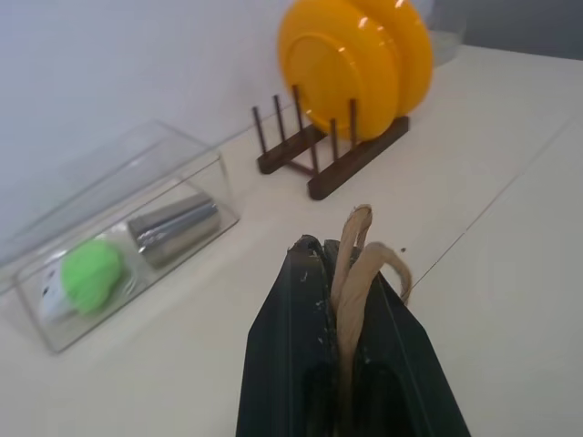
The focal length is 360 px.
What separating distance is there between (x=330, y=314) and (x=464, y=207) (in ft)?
1.257

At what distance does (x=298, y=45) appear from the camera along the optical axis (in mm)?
434

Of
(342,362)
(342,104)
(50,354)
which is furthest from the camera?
(342,104)

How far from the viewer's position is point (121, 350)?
0.334 meters

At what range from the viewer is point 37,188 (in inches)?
17.27

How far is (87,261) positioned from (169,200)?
104 mm

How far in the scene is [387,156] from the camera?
490mm

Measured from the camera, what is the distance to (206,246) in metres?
0.417

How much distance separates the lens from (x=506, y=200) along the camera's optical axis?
394 millimetres

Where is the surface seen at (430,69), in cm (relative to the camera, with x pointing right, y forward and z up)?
(16.9, 43.1, 18.4)

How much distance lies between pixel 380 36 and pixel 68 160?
39.9 cm

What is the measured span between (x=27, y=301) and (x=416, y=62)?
48.6 centimetres

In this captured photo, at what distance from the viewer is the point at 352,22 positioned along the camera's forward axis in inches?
14.55

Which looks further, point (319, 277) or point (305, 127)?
point (305, 127)

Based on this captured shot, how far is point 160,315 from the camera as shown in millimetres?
356

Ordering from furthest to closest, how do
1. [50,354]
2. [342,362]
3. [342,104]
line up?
[342,104]
[50,354]
[342,362]

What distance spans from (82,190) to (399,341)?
0.512 meters

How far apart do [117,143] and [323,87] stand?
28.4cm

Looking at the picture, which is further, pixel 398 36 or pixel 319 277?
pixel 398 36

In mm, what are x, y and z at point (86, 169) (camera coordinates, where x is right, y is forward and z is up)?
(-269, 467, 67)

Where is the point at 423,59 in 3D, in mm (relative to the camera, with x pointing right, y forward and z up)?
(157, 422, 192)

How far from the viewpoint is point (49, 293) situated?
32.3 centimetres
